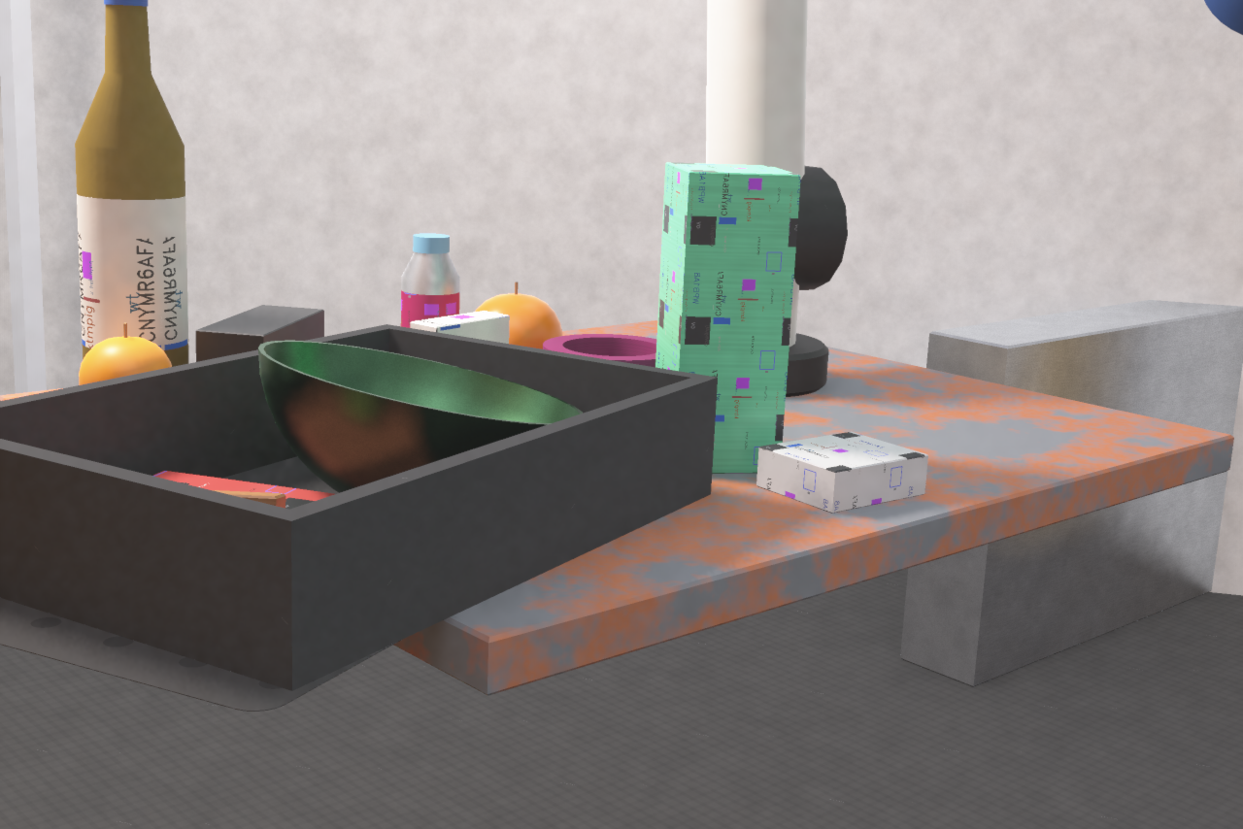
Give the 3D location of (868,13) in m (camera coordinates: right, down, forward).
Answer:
(0.498, -0.809, 3.143)

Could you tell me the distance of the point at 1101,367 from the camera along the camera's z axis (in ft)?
9.129

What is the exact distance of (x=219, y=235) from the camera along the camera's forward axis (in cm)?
351.8

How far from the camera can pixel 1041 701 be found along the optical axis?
8.744 feet

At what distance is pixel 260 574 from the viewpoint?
65.6 cm

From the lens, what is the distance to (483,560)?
76.8 centimetres

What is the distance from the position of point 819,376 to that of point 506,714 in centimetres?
138.2

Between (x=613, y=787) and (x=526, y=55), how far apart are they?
1660mm

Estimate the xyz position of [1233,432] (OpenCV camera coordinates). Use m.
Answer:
(1.249, 0.037, 3.184)

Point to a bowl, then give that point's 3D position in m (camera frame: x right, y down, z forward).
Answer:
(384, 427), at (-0.123, 0.007, 0.809)

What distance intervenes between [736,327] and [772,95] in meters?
0.308

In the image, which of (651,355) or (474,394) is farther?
(651,355)

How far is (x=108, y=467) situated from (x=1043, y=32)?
272.2cm

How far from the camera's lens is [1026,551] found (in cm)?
273.7

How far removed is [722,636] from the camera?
289.7 cm

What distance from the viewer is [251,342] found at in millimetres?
1107

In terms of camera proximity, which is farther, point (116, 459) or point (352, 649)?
point (116, 459)

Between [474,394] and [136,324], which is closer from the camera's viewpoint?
[474,394]

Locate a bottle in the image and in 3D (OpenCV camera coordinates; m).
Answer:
(131, 199), at (-0.347, -0.152, 1.107)
